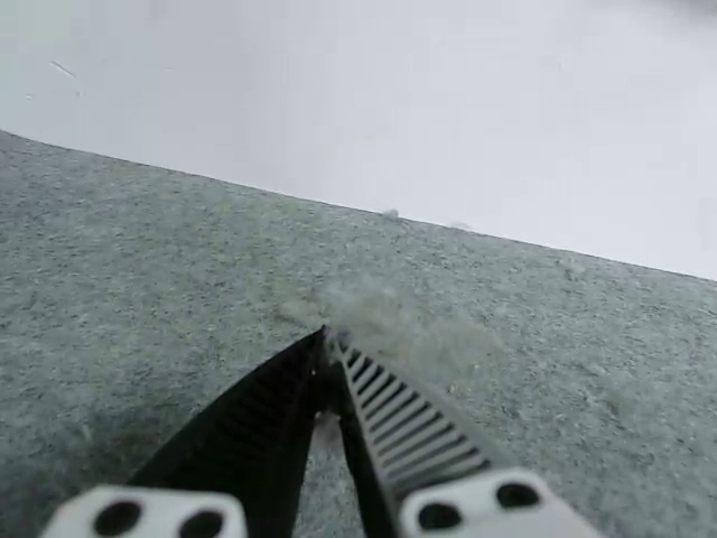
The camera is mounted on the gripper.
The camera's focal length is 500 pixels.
1. What's the camera's distance to the spot at [80, 427]?
A. 9 inches
B. 16 inches
A
2. Distance of the spot at [623, 42] relative to the spot at [108, 212]?
A. 53 inches
B. 8 inches
C. 29 inches
D. 16 inches
D
3. In this picture, how far from the camera is the spot at [694, 189]?
A. 16 inches
B. 30 inches
A
4. What's the distance from my viewpoint to the spot at [623, 42]?
A. 14 inches
B. 7 inches
C. 10 inches
D. 20 inches
A
5. Depth of the spot at [486, 368] from the viewer?
A. 32 inches
B. 19 inches
C. 12 inches
D. 52 inches
C
6. Find the distance between the spot at [329, 272] and the spot at [80, 427].
A. 4 inches
B. 7 inches
B
